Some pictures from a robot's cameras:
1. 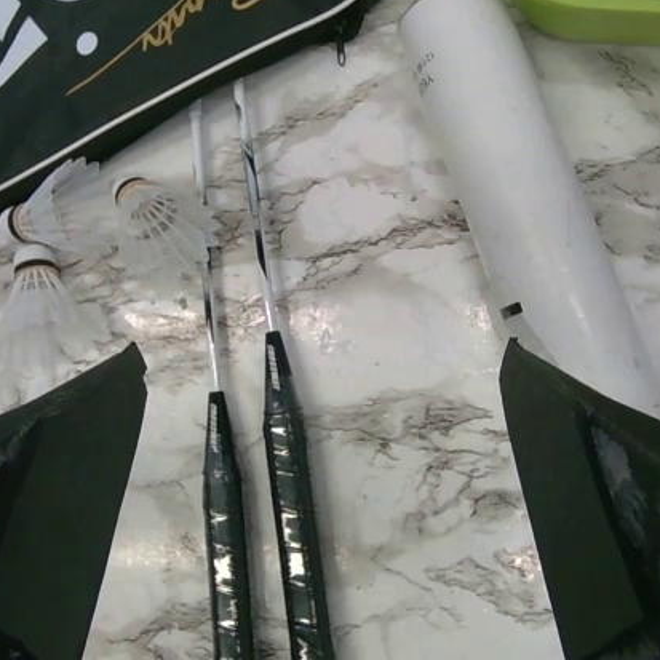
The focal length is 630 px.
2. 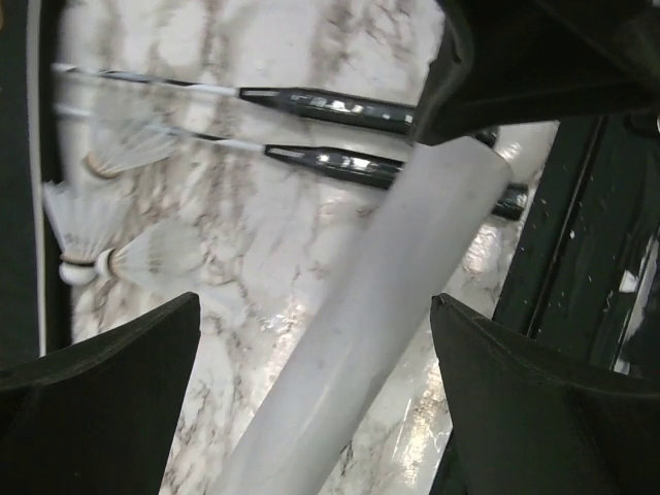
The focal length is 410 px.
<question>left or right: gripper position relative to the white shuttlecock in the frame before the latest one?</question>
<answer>right</answer>
